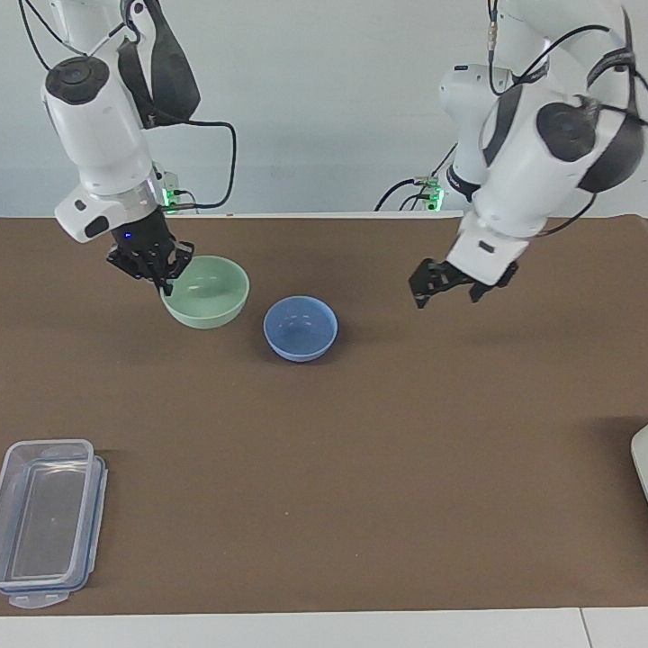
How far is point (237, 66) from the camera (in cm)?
160.3
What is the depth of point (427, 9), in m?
1.49
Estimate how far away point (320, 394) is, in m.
0.99
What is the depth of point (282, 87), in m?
1.66
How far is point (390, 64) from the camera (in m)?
1.62
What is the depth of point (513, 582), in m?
0.81
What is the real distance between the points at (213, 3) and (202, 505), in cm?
127.8
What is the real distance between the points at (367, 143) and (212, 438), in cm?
126.0
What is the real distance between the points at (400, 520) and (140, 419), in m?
0.46
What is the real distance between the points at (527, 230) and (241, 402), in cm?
55.7
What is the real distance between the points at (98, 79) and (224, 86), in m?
1.17
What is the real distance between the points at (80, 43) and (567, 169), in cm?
89.4
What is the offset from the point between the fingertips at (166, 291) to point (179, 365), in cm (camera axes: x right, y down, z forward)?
-1.2, 12.9, 14.8
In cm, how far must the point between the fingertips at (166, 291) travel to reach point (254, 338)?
23.6
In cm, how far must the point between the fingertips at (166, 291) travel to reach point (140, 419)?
24.1
